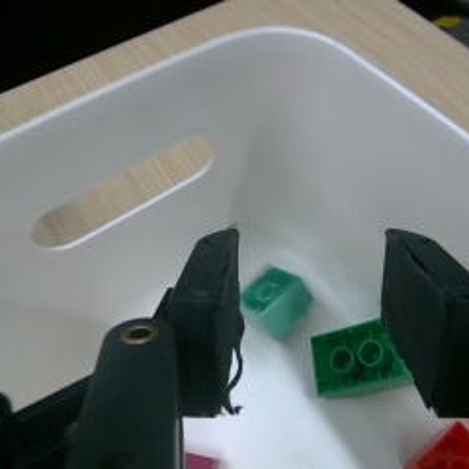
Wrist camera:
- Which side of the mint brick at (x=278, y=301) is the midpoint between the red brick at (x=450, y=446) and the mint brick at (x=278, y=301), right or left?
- Right
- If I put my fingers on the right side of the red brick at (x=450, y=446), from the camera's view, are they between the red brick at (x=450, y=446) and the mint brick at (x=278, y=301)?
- No
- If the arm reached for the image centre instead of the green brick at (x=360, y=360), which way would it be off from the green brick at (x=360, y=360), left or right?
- Left
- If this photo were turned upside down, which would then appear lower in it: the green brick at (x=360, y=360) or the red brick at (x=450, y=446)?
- The green brick
